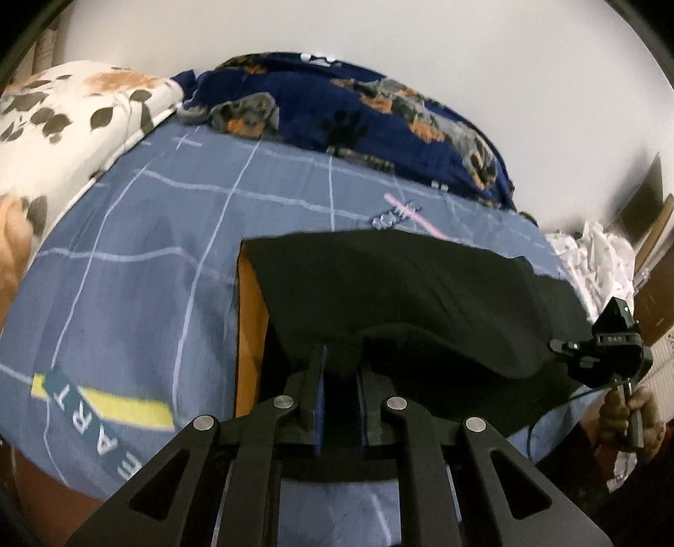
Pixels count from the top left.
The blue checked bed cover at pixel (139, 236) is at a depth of 185 mm.
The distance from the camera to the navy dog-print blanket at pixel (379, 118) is 382 mm.
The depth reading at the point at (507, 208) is 644 mm.
